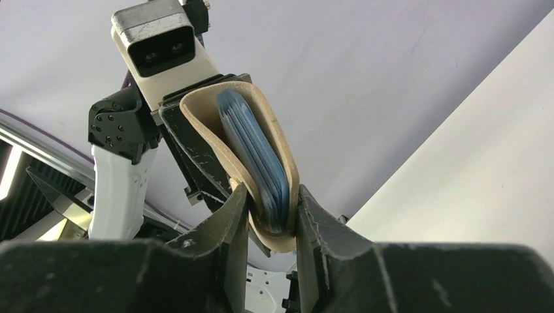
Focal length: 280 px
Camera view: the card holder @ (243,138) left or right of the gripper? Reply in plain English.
To center on the card holder @ (243,138), the arm must translate left.
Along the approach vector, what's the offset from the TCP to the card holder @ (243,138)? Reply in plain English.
Moving straight along its axis, the tool tip reaches the level of the card holder @ (243,138) after 1.0 cm.
